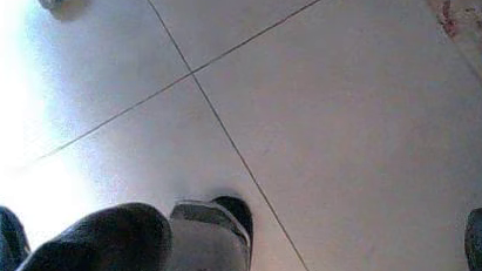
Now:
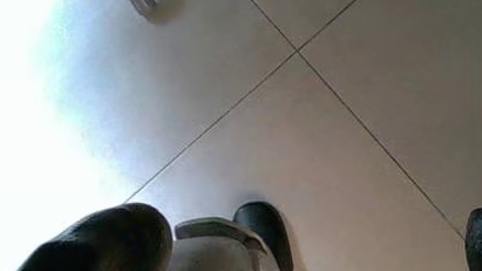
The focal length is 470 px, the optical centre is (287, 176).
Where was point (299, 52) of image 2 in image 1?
[194, 74]
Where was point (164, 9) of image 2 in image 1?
[70, 7]
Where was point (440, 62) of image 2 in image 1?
[328, 111]
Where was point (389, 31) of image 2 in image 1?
[285, 71]
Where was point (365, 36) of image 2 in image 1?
[260, 72]
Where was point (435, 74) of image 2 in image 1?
[321, 122]
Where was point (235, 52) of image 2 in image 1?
[131, 62]
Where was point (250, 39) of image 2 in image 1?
[148, 52]
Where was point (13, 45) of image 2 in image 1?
out of view
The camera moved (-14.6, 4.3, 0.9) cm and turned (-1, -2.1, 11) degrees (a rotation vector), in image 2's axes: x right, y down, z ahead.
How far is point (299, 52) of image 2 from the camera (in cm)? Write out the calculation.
In image 1: (194, 74)
Lens distortion: small
Corrected for the turn = (194, 74) rotated by (1, 2.1, -11) degrees = (193, 84)
Shift in x = 193 - 299 = -106 px
Pixels from centre = 193 - 287 = -94 px
Depth = (focal length * move right - pixels from centre * move ahead) / shift = (470 * (-14.6) - (-94) * 0.9) / (-106) = (-6862 - (-84.6)) / (-106) = -6777.4 / (-106) = 63.9 cm
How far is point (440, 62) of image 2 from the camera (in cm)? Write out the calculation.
In image 1: (328, 111)
Lens distortion: small
Corrected for the turn = (328, 111) rotated by (1, 2.1, -11) degrees = (331, 94)
Shift in x = 331 - 440 = -109 px
Pixels from centre = 331 - 287 = 44 px
Depth = (focal length * move right - pixels from centre * move ahead) / shift = (470 * (-14.6) - 44 * 0.9) / (-109) = (-6862 - 39.6) / (-109) = -6901.6 / (-109) = 63.3 cm
